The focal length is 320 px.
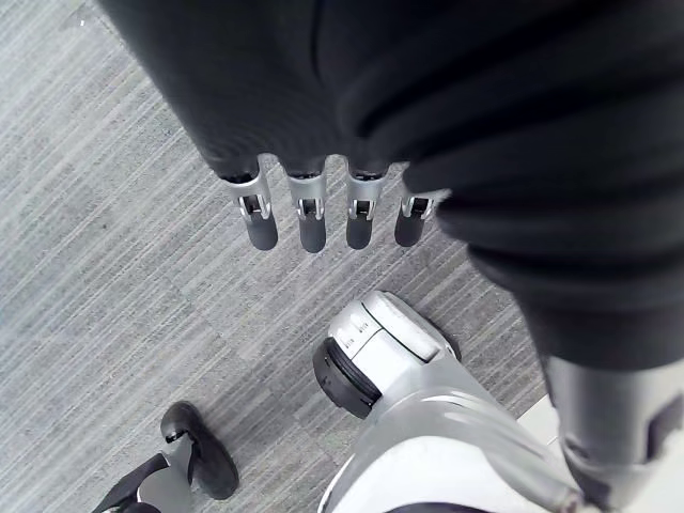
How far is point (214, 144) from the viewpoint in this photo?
0.302 feet

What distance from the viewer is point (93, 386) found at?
540mm

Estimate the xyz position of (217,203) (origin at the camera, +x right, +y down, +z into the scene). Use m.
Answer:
(-0.213, -0.100, 0.513)

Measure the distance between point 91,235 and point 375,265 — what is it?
45.8 centimetres

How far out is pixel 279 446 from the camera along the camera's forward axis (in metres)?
0.539

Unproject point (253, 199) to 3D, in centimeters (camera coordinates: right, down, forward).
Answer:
(-4.7, -3.2, 15.5)

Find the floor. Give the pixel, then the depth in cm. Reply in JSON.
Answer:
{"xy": [108, 268], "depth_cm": 52.2}

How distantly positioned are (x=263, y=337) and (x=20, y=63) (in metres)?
0.586

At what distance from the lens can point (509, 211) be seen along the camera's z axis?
0.185 feet

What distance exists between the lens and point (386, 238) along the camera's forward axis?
518mm

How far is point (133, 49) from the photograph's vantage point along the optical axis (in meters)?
0.061

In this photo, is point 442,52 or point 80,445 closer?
point 442,52

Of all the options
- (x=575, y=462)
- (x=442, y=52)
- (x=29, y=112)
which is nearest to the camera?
(x=442, y=52)

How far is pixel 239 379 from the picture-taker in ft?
1.737

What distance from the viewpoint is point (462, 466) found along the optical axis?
0.118 m

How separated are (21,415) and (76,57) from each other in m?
0.603

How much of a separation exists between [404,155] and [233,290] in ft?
1.640

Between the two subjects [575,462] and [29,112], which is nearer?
[575,462]
